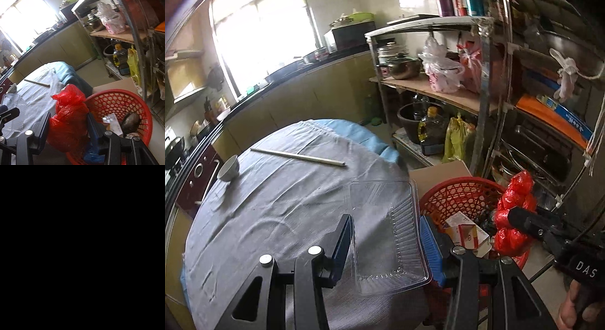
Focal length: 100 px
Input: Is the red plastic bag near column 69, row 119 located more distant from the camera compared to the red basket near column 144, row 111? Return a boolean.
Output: false
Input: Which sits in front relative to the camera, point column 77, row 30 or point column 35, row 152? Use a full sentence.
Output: Weighing point column 77, row 30 against point column 35, row 152 for camera distance, the nearer is point column 35, row 152.
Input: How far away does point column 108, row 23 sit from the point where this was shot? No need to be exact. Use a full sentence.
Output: Relative to the camera, point column 108, row 23 sits at a depth of 477 millimetres.
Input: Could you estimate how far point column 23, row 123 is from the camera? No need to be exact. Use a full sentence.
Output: From the lens, point column 23, row 123 is about 297 millimetres away.
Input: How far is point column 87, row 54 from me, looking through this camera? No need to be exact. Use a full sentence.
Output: From where the picture was taken, point column 87, row 54 is about 1622 millimetres away.
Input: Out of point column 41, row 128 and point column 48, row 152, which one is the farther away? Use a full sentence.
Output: In this photo, of point column 41, row 128 and point column 48, row 152, the more distant one is point column 48, row 152.
